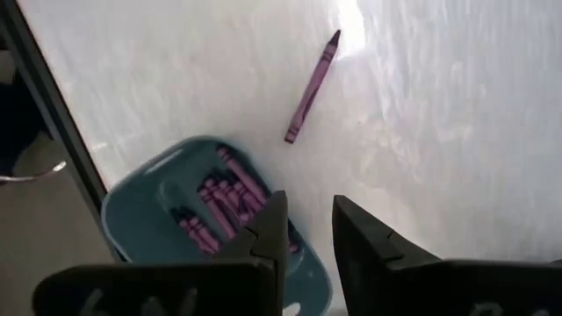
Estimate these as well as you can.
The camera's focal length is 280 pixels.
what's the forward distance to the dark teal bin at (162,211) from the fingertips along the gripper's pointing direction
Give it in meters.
Around 0.106 meters

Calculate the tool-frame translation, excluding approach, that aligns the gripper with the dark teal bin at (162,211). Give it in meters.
Left by 0.112 meters and down by 0.066 meters

